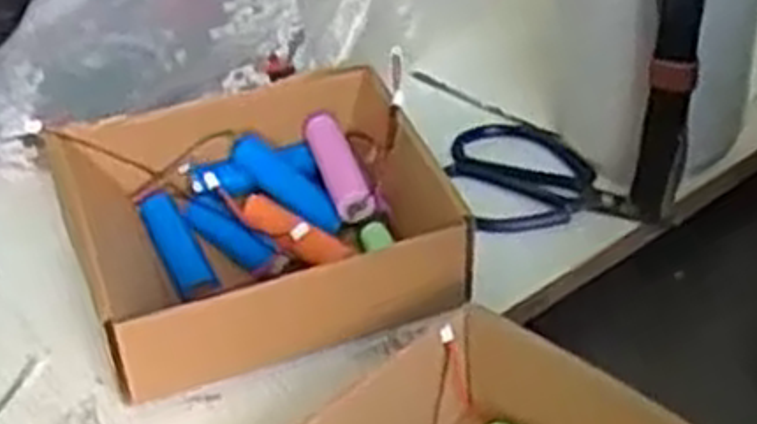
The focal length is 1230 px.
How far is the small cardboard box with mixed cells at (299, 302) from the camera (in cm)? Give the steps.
Endpoints: (83, 279), (440, 168)
True size ≈ 17.4 cm
Size in the image = sqrt((440 - 83)^2 + (279 - 168)^2) = 374 px
Distance from the camera = focal length * true size / size in the image = 1230 * 17.4 / 374 = 57.2 cm
